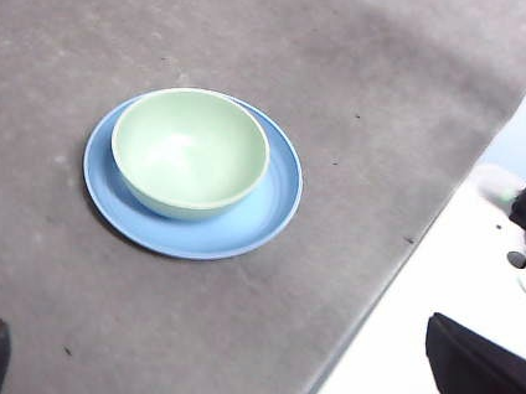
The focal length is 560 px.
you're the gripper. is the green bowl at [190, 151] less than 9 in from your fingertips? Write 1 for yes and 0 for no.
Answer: 0
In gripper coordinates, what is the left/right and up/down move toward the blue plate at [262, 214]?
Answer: right by 1.5 in, then down by 4.9 in
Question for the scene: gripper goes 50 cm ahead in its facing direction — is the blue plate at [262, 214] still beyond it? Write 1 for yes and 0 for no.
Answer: 0
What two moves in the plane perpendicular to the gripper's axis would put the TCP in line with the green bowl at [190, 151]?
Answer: left by 1.2 in, then down by 3.2 in
